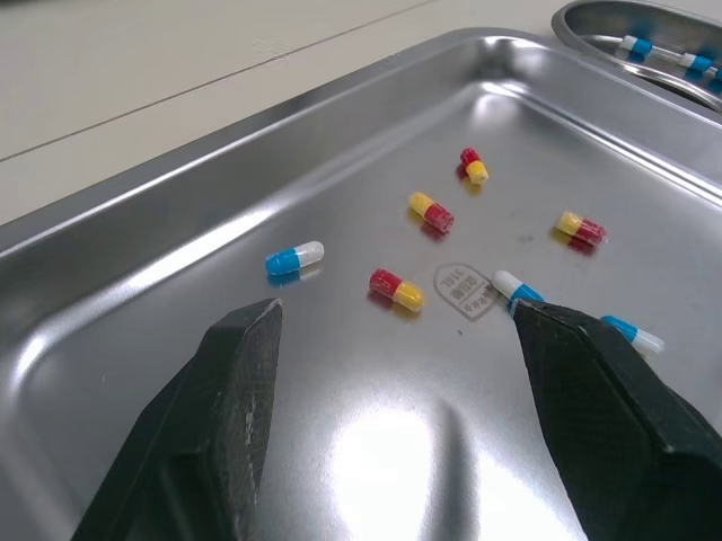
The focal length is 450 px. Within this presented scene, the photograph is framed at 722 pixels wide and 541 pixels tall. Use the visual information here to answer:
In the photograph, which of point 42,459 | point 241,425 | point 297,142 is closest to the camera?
point 241,425

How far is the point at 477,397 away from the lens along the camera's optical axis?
0.131 m

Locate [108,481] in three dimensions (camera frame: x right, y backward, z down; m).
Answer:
(-0.033, -0.058, 0.028)

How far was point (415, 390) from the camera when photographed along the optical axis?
0.130m

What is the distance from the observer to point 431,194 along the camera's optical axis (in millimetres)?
188

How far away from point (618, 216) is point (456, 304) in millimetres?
93

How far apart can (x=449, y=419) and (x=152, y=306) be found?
97 millimetres

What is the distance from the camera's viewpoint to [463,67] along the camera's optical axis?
0.229 m

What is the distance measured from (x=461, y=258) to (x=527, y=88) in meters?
0.130

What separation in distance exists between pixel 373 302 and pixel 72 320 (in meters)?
0.092

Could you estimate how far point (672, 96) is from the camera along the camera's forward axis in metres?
0.210

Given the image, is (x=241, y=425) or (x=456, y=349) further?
(x=456, y=349)

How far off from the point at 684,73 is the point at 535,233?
0.198 meters

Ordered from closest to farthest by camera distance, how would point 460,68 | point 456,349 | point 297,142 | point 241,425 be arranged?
point 241,425 → point 456,349 → point 297,142 → point 460,68

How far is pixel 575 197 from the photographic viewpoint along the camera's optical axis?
19.5 centimetres

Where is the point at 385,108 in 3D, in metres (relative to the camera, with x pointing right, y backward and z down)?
(0.010, -0.200, -0.073)

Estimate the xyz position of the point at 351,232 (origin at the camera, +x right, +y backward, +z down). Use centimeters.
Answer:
(-0.5, -16.9, -1.4)

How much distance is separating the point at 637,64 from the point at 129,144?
0.299m

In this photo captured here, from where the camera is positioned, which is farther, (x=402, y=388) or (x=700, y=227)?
(x=700, y=227)

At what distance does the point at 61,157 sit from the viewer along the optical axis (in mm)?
181

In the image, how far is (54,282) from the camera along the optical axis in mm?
126

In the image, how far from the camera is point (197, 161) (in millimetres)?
150

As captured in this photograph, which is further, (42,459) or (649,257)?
(649,257)
